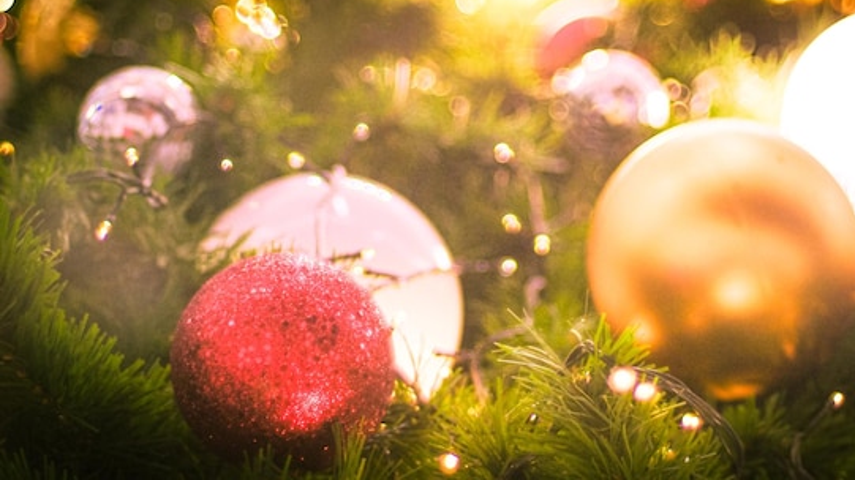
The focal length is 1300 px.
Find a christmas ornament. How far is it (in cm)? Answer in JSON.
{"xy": [726, 255], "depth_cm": 39.5}
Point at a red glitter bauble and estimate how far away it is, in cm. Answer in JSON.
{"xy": [282, 359], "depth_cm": 34.2}
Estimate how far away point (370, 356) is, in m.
0.351
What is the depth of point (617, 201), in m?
0.417
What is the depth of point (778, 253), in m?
0.395
